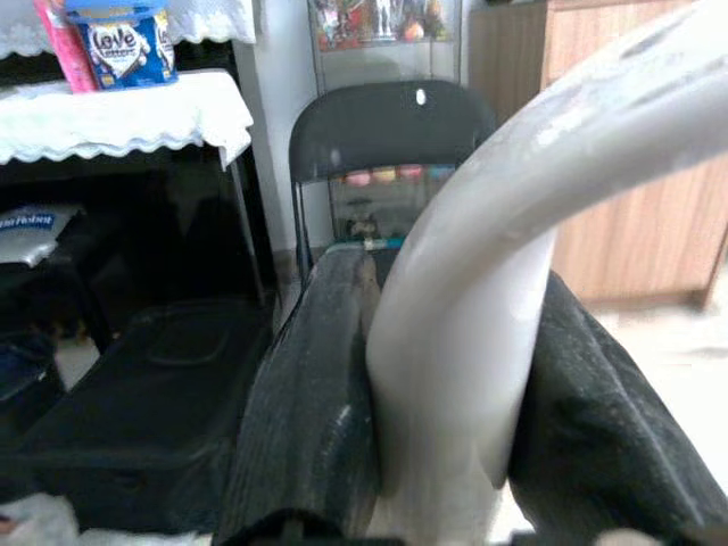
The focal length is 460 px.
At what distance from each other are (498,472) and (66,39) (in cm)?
108.2

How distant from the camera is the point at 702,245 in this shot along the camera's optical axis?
3.894ft

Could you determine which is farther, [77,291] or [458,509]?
[77,291]

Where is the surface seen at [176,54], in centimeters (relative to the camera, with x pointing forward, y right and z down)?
(104.0, -43.2, -48.3)

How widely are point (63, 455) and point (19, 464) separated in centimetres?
9.0

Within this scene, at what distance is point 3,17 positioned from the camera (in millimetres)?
1007

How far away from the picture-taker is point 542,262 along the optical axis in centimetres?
6.8

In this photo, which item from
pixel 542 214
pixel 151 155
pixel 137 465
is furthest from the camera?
pixel 151 155

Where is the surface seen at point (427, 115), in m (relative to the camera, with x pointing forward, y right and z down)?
(0.881, 0.116, -0.289)

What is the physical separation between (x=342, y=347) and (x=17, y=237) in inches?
45.54

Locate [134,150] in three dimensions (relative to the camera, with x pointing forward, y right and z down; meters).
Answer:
(0.909, -0.462, -0.230)

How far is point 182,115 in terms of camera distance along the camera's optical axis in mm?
875

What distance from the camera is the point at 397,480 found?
6.7 centimetres

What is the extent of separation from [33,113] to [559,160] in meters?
1.073

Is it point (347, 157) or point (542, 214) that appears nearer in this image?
point (542, 214)

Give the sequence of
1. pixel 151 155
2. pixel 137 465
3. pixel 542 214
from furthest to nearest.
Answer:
pixel 151 155 → pixel 137 465 → pixel 542 214

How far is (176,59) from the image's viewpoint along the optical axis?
41.13 inches

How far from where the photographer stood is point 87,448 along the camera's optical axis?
793mm

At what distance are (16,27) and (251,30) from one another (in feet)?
1.689

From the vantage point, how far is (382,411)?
0.208 ft

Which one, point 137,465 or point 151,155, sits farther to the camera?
point 151,155

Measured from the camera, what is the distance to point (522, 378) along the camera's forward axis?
2.41 inches
